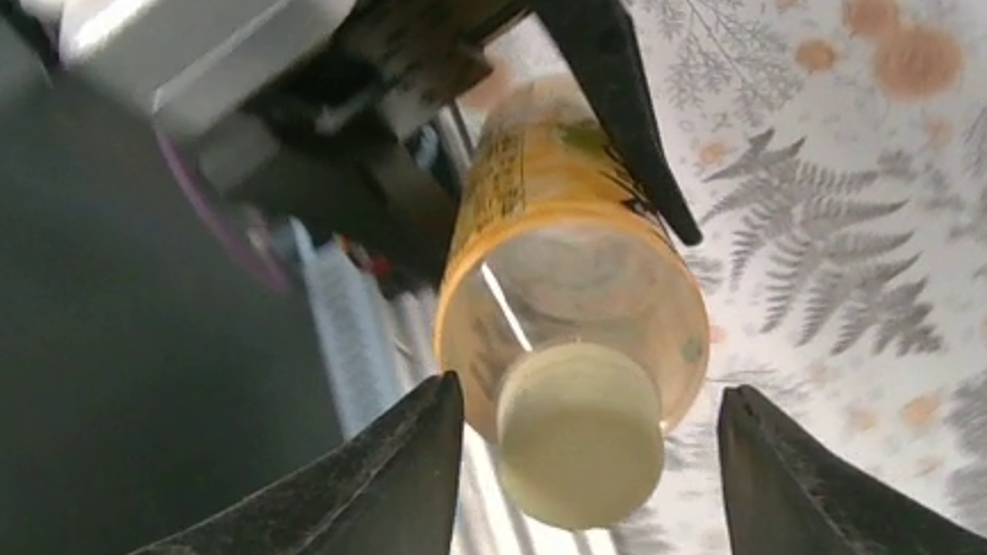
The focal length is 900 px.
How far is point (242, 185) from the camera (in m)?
0.200
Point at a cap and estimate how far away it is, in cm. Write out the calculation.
Pixel: (578, 433)
Opposite edges: (578, 342), (578, 531)
Apparent size = 531 − 342 = 189 px
Actual size ≈ 3.4 cm
Depth = focal length × actual size / apparent size = 900 × 3.4 / 189 = 16.2 cm
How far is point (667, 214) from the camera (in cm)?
26.0
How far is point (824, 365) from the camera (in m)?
0.458
